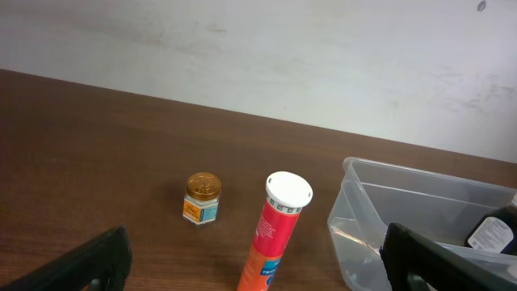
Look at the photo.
Would the fingertips end up beyond the small gold-lidded jar seen at 200,199 if the gripper moved forward exactly 20 cm? Yes or no?
Answer: yes
To get to the orange tube seen at 275,235, which way along the depth axis does the small gold-lidded jar seen at 200,199 move, closer to the camera or farther from it?
Answer: closer
Which way do you shift the gripper sideways to narrow the gap between it and the small gold-lidded jar seen at 200,199?
Answer: left
Say left or right: where is the orange tube seen at 275,235 relative to the gripper in the picture?
Answer: right
